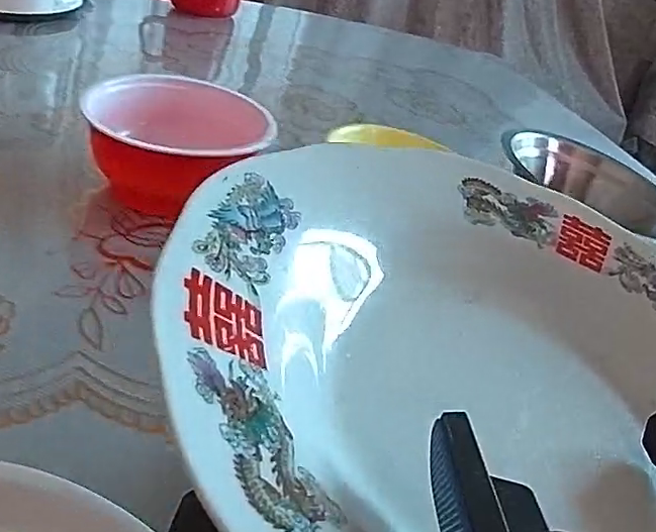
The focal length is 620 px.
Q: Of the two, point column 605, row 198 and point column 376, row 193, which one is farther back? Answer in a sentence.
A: Measured from the camera, the farther of point column 605, row 198 and point column 376, row 193 is point column 605, row 198.
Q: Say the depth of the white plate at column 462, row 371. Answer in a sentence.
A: The range from the camera to the white plate at column 462, row 371 is 6.7 inches.
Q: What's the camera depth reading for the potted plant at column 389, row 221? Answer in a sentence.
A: I can't see the potted plant here.
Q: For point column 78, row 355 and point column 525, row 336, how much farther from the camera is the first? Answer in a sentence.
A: Compared with point column 525, row 336, point column 78, row 355 is farther from the lens by 2.4 inches.
